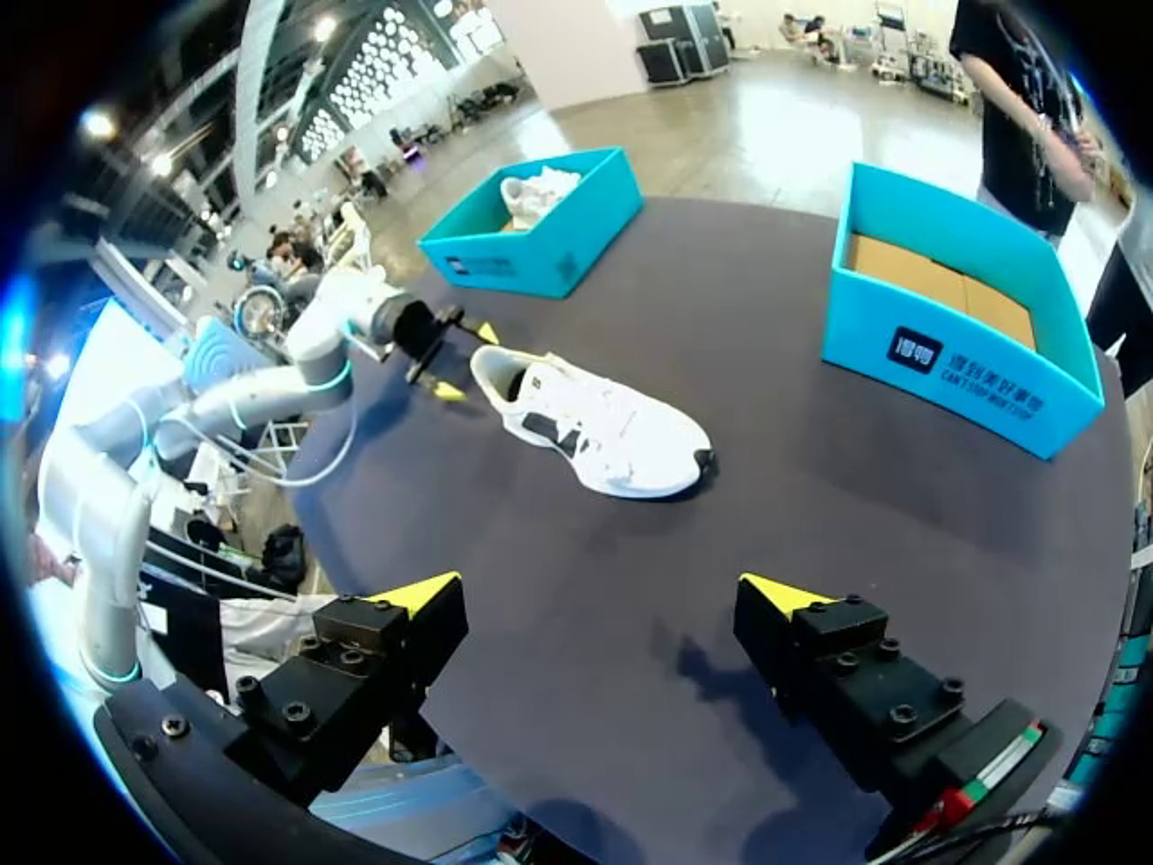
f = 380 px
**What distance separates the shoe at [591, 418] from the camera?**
Approximately 14.8 in

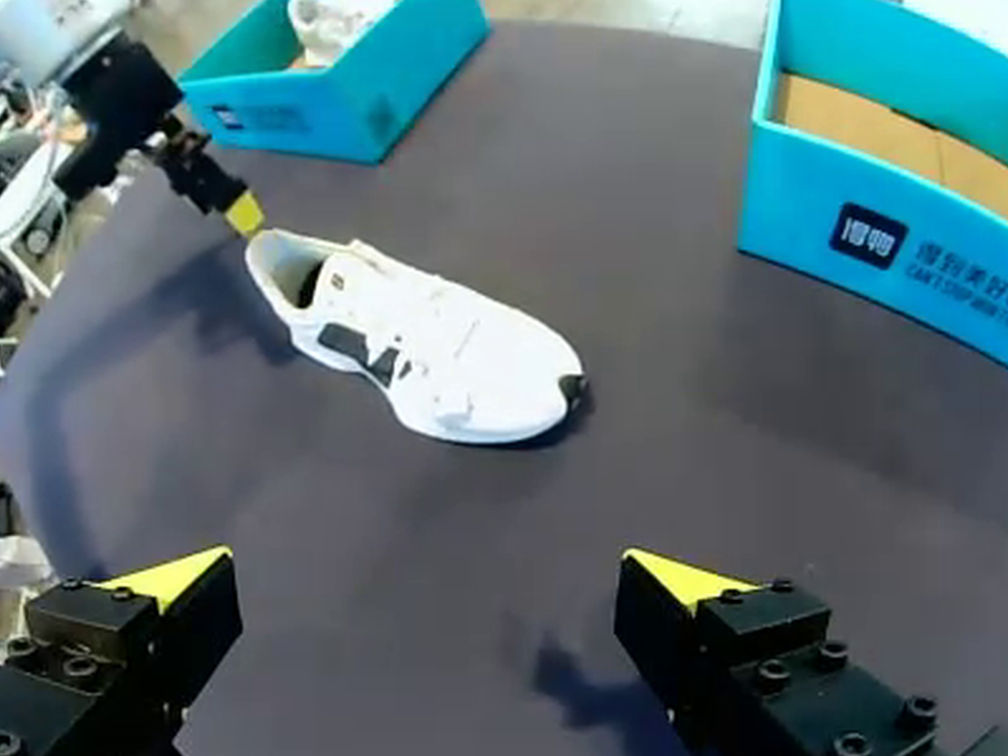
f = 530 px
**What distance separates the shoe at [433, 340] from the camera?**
Approximately 15.0 in

